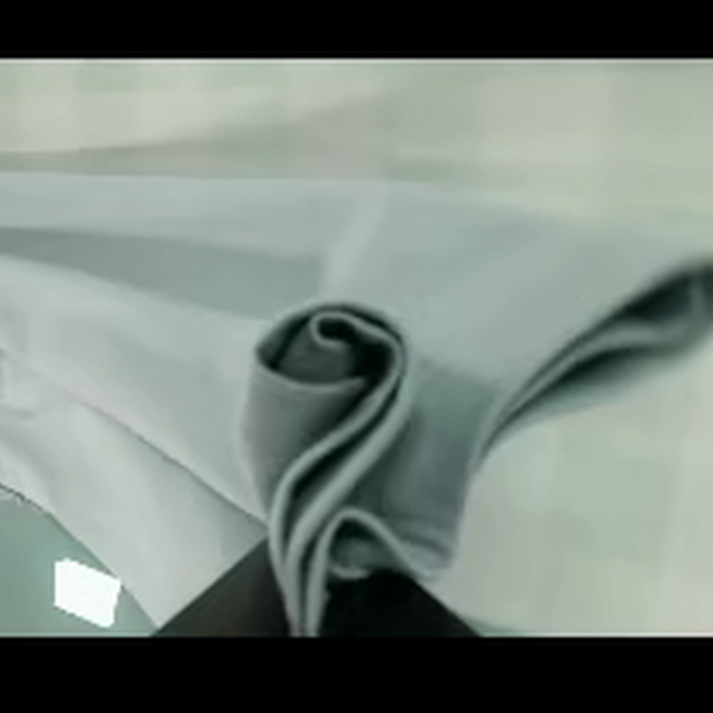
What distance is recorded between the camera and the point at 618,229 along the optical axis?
0.259m

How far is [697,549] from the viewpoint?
26.9 cm

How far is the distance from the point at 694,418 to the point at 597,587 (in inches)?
2.85

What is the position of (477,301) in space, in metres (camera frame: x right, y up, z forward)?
(0.041, 0.019, 0.272)

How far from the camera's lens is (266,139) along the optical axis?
1.036 ft

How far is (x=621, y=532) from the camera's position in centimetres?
28.0

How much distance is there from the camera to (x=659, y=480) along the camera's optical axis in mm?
270

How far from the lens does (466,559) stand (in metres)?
0.312

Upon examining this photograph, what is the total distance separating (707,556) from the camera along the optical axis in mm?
268

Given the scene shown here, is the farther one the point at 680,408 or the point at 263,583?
the point at 680,408

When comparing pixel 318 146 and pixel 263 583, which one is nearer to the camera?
pixel 263 583

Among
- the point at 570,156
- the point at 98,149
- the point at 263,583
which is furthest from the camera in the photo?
the point at 98,149

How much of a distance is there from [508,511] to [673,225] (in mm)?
117

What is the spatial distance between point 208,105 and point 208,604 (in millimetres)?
243

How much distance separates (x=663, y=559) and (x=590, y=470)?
0.038 m

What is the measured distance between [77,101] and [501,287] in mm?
223

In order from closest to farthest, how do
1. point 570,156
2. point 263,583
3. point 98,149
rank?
1. point 263,583
2. point 570,156
3. point 98,149

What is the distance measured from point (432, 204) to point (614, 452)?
0.107 metres

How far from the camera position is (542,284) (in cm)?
26.8

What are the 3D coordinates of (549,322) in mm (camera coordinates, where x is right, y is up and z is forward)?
(63, 11, 265)

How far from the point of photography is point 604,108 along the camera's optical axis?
0.253 metres

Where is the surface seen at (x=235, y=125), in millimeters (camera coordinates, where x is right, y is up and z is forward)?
(-49, 94, 323)

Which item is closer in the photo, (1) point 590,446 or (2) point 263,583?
(2) point 263,583
